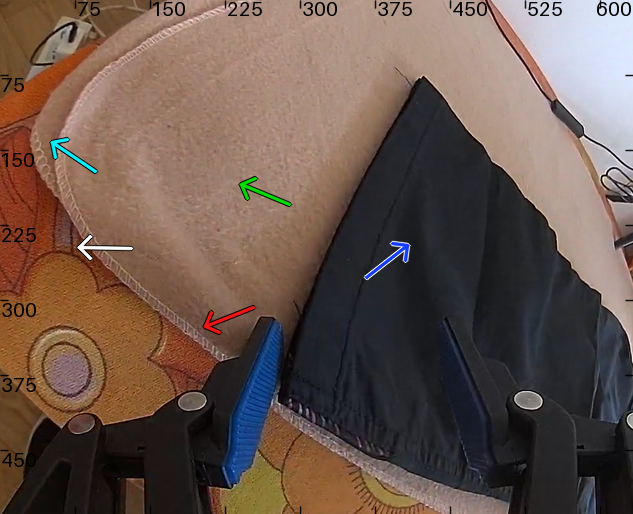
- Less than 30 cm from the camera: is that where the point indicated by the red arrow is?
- Yep.
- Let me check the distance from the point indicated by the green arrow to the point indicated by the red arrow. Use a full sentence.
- The direct distance between the point indicated by the green arrow and the point indicated by the red arrow works out to 5.3 cm.
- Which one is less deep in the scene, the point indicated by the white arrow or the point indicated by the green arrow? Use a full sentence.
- Measured from the camera, the closer of the point indicated by the white arrow and the point indicated by the green arrow is the point indicated by the white arrow.
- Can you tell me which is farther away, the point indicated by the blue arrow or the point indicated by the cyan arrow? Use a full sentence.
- Measured from the camera, the farther of the point indicated by the blue arrow and the point indicated by the cyan arrow is the point indicated by the blue arrow.
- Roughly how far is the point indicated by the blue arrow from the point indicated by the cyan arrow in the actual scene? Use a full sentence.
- The distance of the point indicated by the blue arrow from the point indicated by the cyan arrow is about 14.8 cm.
